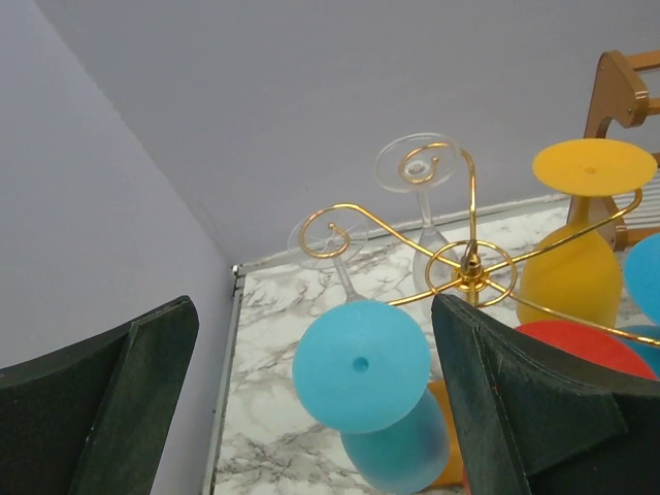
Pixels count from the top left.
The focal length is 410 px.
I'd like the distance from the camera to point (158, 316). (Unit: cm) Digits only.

11.6

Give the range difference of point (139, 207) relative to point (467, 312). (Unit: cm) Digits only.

46.5

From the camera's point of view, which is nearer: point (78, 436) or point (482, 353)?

point (78, 436)

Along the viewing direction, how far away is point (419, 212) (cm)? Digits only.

75.5

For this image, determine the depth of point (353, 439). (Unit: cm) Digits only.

27.6

